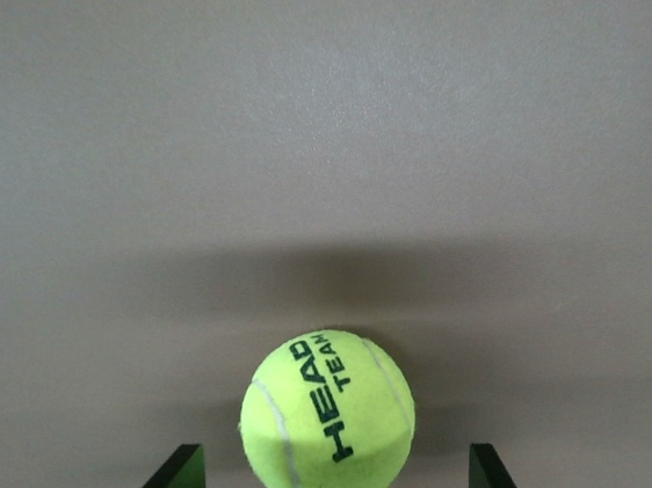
Using the camera on the wrist, should the hand be nudged up or down to point right at the ball at x=327, y=420? Up
Estimate how far from the lens the ball at x=327, y=420 is. A rough figure will do. About 6 in
